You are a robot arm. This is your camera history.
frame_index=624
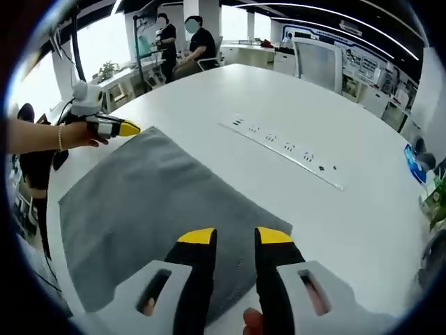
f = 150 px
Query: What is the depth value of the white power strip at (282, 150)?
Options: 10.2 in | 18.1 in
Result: 10.2 in
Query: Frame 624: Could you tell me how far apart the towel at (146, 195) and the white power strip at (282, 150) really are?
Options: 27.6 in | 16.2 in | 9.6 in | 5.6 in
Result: 9.6 in
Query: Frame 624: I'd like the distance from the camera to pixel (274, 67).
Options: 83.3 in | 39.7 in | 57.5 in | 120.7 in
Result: 83.3 in
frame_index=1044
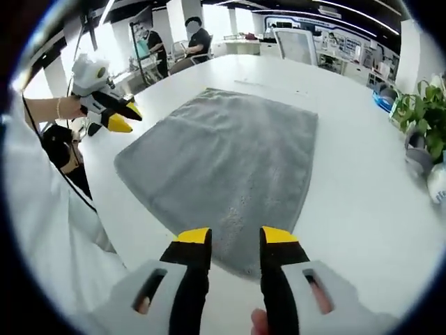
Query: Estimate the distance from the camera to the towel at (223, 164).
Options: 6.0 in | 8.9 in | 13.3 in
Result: 8.9 in
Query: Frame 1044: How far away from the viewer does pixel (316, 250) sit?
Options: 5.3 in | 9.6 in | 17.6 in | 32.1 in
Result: 5.3 in
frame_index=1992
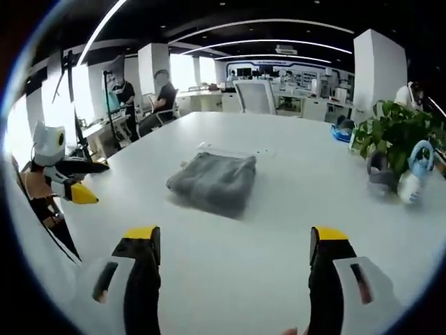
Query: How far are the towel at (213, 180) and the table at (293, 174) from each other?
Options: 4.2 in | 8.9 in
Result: 8.9 in
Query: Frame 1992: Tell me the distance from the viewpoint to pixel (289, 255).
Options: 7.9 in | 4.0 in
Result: 7.9 in
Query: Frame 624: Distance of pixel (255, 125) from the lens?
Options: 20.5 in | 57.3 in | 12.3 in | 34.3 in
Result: 12.3 in
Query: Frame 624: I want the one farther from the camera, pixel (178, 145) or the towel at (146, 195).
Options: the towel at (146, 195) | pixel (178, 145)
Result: pixel (178, 145)
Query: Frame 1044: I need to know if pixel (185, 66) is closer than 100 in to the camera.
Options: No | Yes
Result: Yes
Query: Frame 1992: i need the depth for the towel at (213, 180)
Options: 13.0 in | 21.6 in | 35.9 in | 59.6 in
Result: 13.0 in
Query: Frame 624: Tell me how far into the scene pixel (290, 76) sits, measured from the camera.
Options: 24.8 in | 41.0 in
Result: 24.8 in
